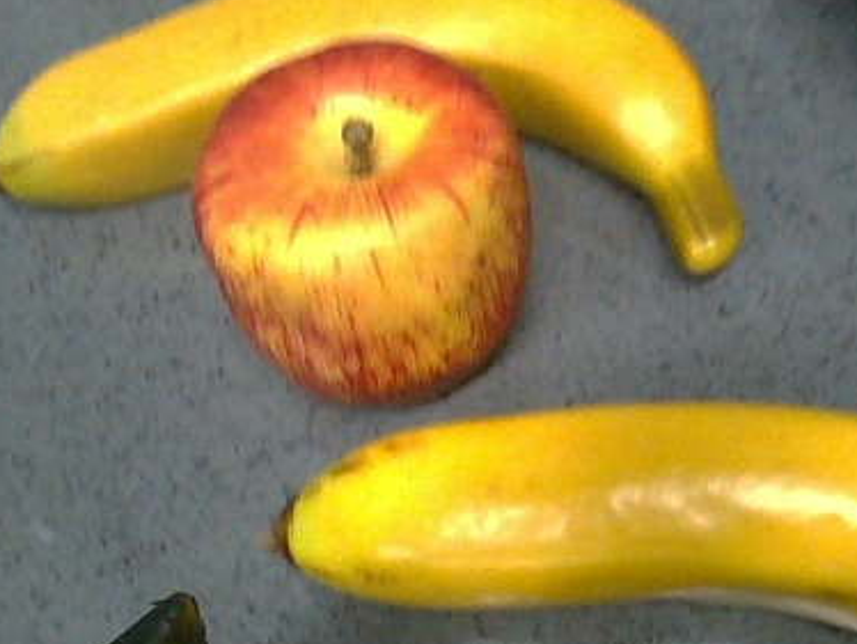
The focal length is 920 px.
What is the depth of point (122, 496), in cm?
21.0
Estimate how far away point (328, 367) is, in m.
0.18
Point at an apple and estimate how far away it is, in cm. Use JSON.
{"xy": [358, 186], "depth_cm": 16.8}
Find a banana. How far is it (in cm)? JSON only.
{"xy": [592, 81], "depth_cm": 21.7}
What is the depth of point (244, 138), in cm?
17.4
